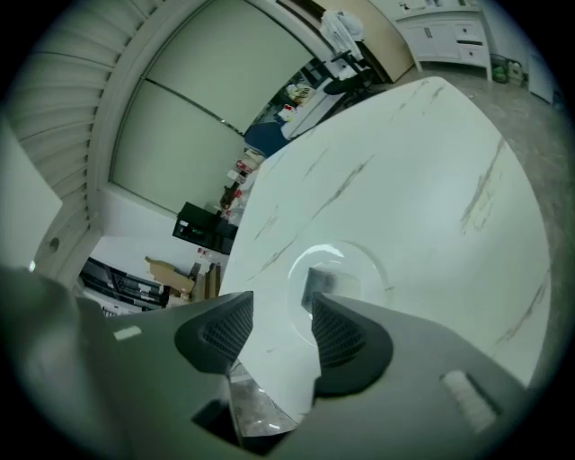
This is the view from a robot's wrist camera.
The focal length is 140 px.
(1) Estimate how far from the lens the plate at (357, 260) is. (in centimetres) Answer in JSON.
Solution: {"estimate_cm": 17.1}
(2) Depth check: which is nearer the camera, the spot at (227, 178) or the spot at (204, 271)? Answer in JSON.
Solution: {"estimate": "spot at (227, 178)"}
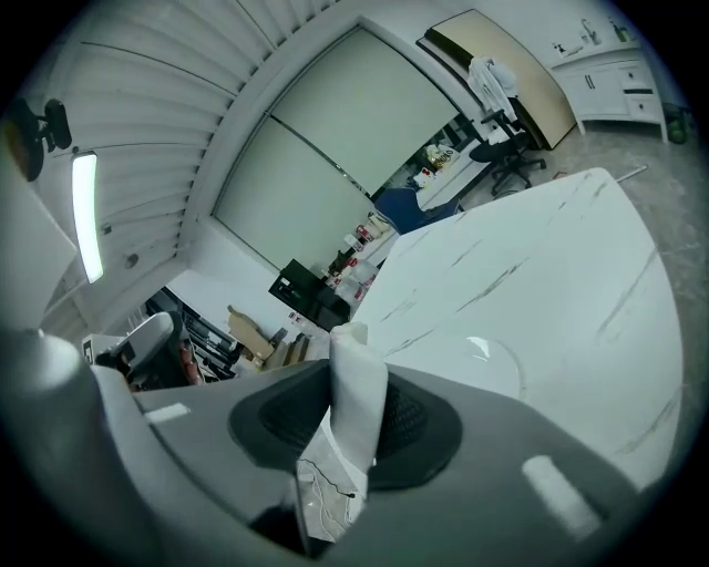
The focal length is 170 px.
(3) Estimate how far from the lens the plate at (495, 360) is. (in centimetres) Answer in JSON.
Solution: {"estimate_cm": 18.0}
(4) Depth check: which is nearer the camera, the spot at (391, 177) or the spot at (308, 334)? Answer in JSON.
Solution: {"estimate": "spot at (391, 177)"}
